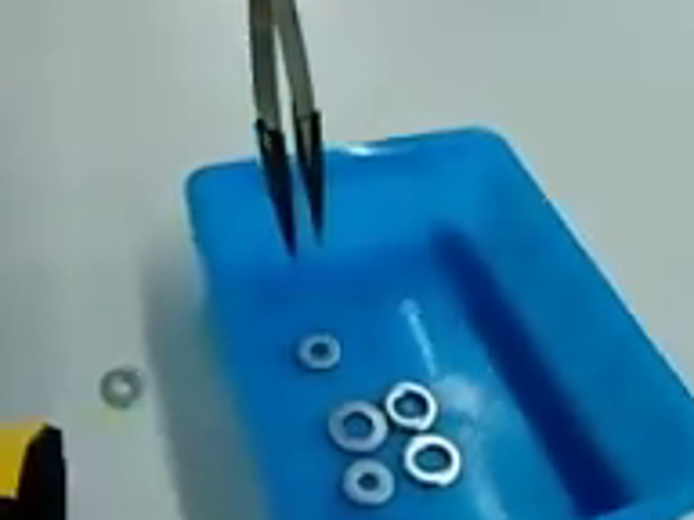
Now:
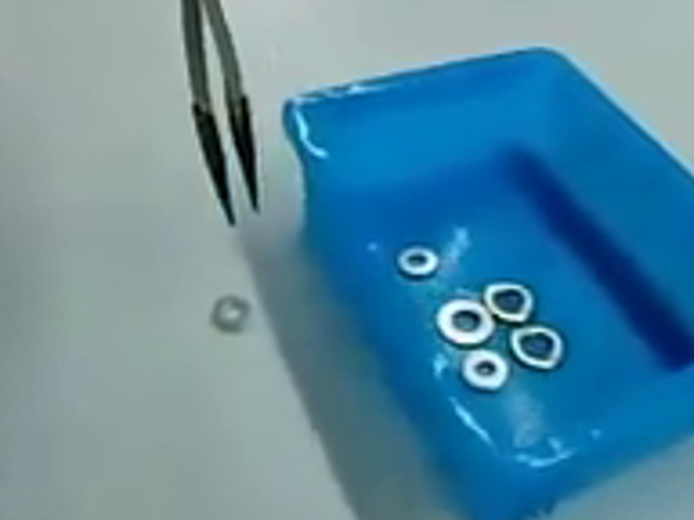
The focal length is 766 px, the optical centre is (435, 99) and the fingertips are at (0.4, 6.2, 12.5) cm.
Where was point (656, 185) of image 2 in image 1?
[581, 301]
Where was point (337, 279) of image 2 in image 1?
[229, 365]
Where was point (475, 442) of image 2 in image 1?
out of view
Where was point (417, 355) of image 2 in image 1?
[297, 461]
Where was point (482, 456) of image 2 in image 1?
out of view
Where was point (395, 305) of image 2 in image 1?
[285, 400]
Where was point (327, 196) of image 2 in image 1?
[229, 271]
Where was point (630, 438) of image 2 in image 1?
out of view
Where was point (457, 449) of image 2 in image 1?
out of view
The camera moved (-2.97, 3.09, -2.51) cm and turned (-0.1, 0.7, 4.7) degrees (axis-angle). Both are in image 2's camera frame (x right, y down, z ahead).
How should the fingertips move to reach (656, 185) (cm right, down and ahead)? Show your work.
In image 1: (581, 301)
Lens distortion: small
With the camera's turn undone = (581, 301) rotated by (0.1, -0.7, -4.7) degrees = (587, 287)
Parallax in y = 287 - 185 = 102 px
Pixels from centre = 287 - 99 = 188 px
Depth = (focal length · move down - pixels from centre · move ahead) / parallax = (766 · 3.09 - 188 · (-2.51)) / 102 = (2366.94 - (-471.88)) / 102 = 2838.82 / 102 = 27.8 cm
Right of the camera ≈ 8.3 cm
Down from the camera ≈ 3.2 cm
Offset = (right, down, depth) - fingertips = (8.3, 3.2, 27.8) - (0.4, 6.2, 12.5) = (7.9, -3.0, 15.3) cm
If I closed now, would that point be between the fingertips? no
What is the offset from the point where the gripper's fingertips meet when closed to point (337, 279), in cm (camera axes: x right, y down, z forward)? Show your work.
In image 1: (229, 365)
Lens distortion: too large to triangulate
Depth ≈ 26.9 cm
Right of the camera ≈ -3.5 cm
Down from the camera ≈ 6.5 cm
Offset = (right, down, depth) - fingertips = (-3.5, 6.5, 26.9) - (0.4, 6.2, 12.5) = (-3.9, 0.3, 14.4) cm
If I closed now, would that point be between the fingertips? no
